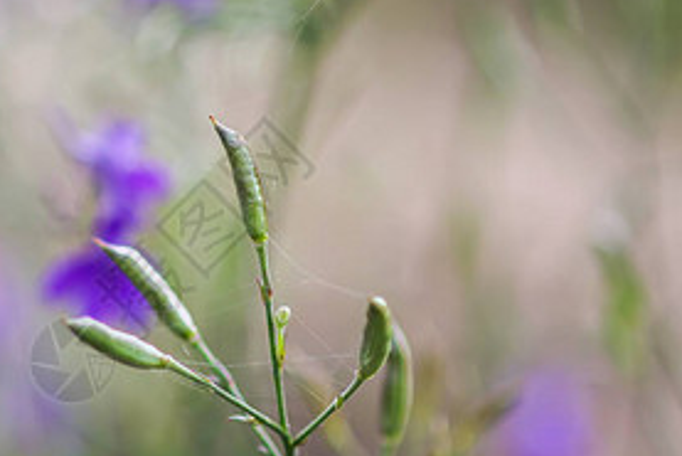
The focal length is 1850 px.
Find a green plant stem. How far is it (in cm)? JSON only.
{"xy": [237, 393], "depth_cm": 21.1}
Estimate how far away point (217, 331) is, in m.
0.291
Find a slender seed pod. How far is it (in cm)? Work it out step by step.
Position in the image: (244, 183)
Edges: (212, 117), (262, 242)
Apparent size = √((262 − 212)² + (242 − 117)²) = 135 px
Actual size ≈ 1.5 cm
Depth = focal length × actual size ÷ apparent size = 1850 × 1.5 ÷ 135 = 20.6 cm
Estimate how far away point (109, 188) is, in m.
0.265
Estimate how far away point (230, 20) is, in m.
0.316
